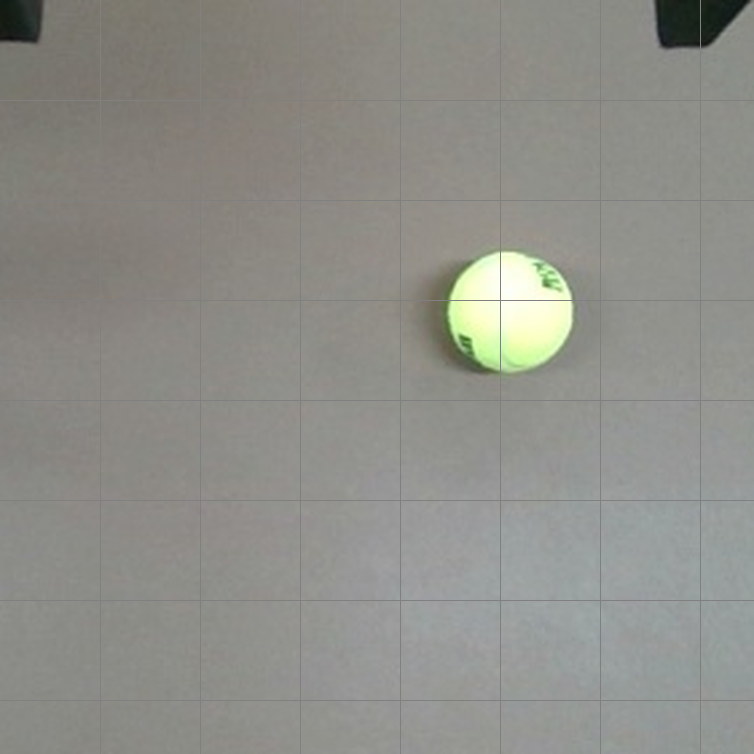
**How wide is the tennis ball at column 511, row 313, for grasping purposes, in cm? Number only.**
7.1

